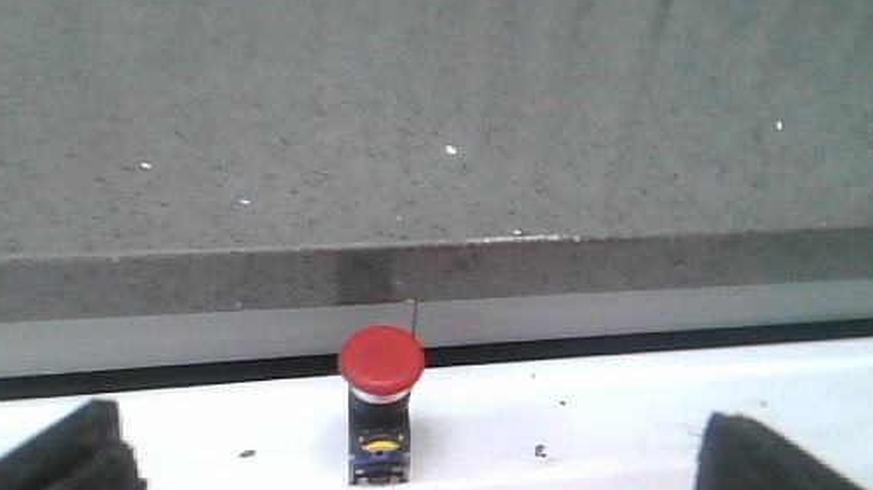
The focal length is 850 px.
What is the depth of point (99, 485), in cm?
9.0
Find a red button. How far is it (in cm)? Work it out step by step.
Pixel: (380, 355)
Endpoints: (340, 360), (423, 360)
Span in the image = 423 - 340 = 83 px
Real span: about 3.7 cm
Distance from the camera = focal length * real span / span in the image = 850 * 3.7 / 83 = 37.9 cm
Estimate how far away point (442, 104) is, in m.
0.51
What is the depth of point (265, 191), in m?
0.43
